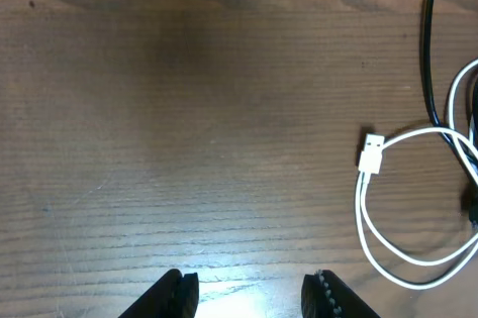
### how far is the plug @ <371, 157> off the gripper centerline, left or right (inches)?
right by 3.3 in

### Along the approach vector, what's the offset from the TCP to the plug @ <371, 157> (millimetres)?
141 mm

